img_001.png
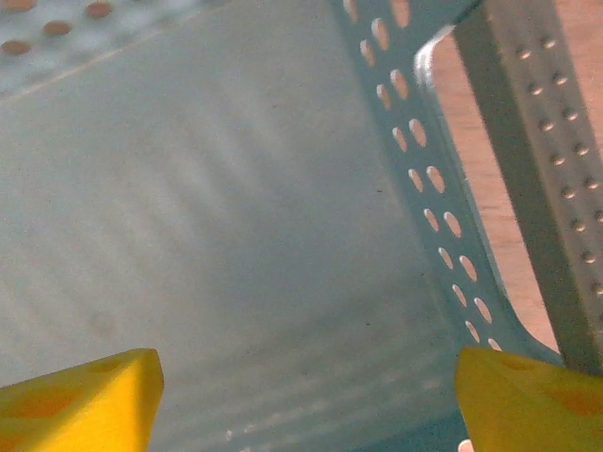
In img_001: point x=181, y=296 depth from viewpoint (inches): 6.1
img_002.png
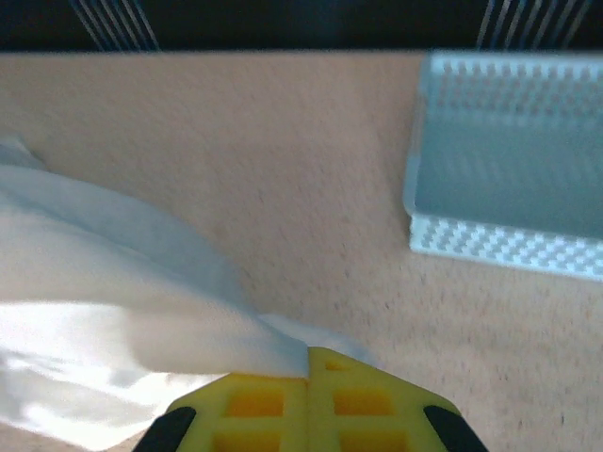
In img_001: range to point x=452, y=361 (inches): 6.2
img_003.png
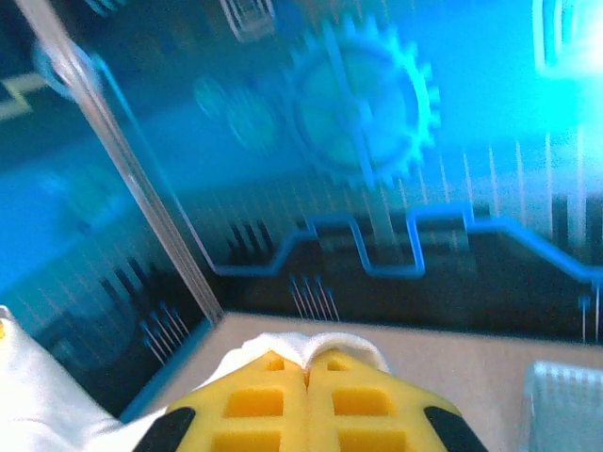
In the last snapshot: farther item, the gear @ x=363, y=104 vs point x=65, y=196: point x=65, y=196
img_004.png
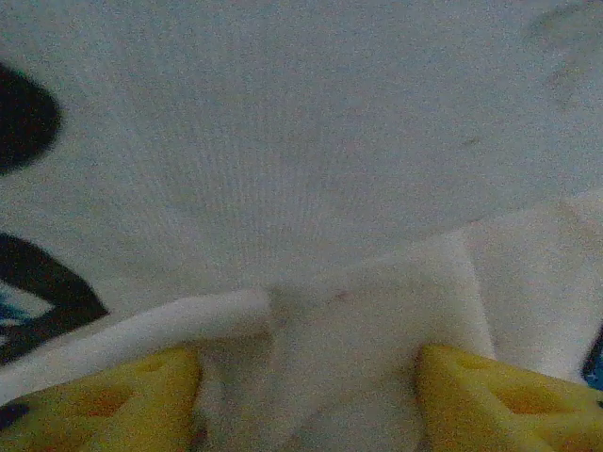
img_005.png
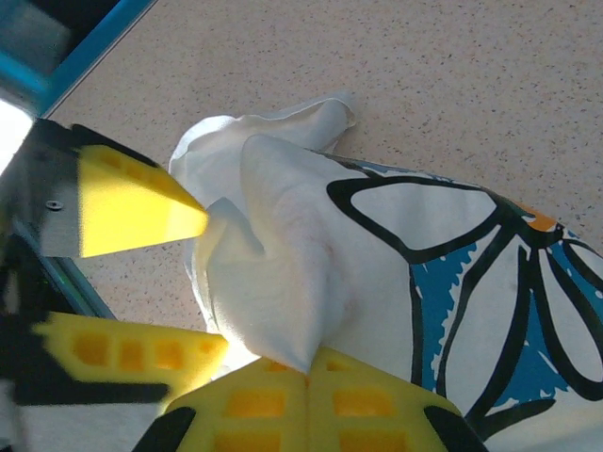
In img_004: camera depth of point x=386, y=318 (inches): 3.7
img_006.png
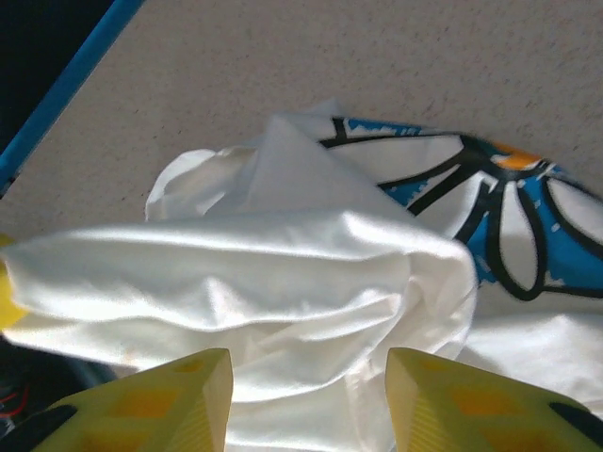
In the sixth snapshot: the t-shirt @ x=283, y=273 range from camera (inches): 6.5
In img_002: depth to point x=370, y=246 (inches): 15.1
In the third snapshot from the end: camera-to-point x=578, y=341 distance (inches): 3.7
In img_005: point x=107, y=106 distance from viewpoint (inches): 19.8
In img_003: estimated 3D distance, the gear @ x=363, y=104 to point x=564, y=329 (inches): 21.7
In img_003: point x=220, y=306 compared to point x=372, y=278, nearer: point x=372, y=278
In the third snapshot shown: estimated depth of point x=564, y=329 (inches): 26.5
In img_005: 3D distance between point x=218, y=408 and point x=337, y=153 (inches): 13.3
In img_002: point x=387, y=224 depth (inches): 15.5
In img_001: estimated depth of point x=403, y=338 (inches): 6.1
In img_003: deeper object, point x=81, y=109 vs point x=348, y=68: point x=81, y=109
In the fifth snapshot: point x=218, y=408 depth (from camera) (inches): 2.5
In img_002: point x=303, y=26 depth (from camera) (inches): 21.2
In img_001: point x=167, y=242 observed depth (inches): 6.0
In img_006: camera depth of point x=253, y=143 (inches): 14.4
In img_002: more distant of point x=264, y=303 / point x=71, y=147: point x=71, y=147
